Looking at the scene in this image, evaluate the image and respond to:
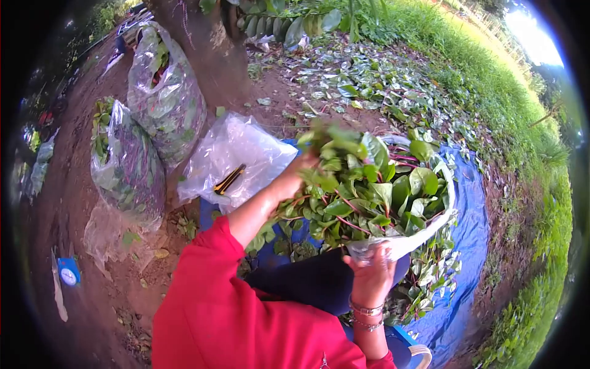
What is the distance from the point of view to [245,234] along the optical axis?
327 millimetres

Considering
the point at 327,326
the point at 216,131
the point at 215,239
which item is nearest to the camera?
the point at 327,326

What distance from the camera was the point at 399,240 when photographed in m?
0.29

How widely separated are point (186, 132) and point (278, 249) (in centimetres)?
55.3

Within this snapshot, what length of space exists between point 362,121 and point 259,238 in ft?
2.62

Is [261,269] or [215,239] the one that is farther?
[261,269]

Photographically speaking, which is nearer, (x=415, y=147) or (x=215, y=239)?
(x=215, y=239)

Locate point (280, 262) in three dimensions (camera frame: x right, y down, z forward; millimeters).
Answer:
(-74, 283, 689)

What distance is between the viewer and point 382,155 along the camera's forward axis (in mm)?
314

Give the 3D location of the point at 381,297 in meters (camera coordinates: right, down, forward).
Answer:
(0.133, 0.176, 0.250)

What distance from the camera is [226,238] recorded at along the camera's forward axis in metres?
0.30

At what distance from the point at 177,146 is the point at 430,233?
81.3cm

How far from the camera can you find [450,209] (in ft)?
1.12

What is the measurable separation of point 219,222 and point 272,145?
0.38m

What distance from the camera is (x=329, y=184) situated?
0.30 meters

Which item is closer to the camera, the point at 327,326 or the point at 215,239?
the point at 327,326

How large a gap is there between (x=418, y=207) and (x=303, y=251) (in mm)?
483

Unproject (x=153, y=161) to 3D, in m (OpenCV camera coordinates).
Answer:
(-0.530, -0.098, 0.530)

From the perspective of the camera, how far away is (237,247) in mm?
303

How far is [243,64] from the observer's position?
2.182 ft

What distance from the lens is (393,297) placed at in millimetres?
724

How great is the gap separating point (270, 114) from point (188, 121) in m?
0.39

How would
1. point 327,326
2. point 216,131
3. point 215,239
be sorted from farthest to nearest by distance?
point 216,131 > point 215,239 > point 327,326
